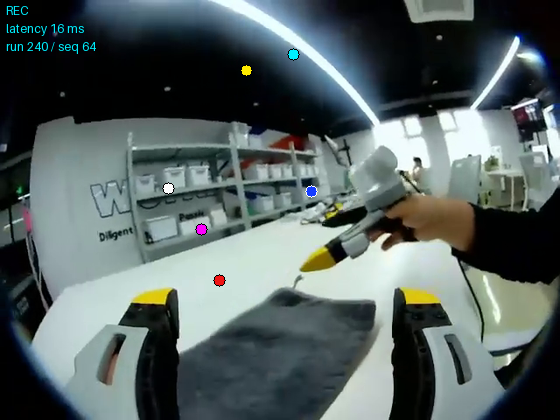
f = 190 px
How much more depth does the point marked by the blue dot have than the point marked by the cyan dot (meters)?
2.51 m
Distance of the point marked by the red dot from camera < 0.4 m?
No
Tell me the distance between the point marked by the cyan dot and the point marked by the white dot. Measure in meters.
2.45 m
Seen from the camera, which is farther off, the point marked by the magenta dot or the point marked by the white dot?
The point marked by the magenta dot
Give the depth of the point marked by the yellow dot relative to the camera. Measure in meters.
2.07 m
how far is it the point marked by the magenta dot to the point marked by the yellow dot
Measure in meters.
2.35 m
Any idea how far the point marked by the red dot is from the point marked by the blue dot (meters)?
4.12 m
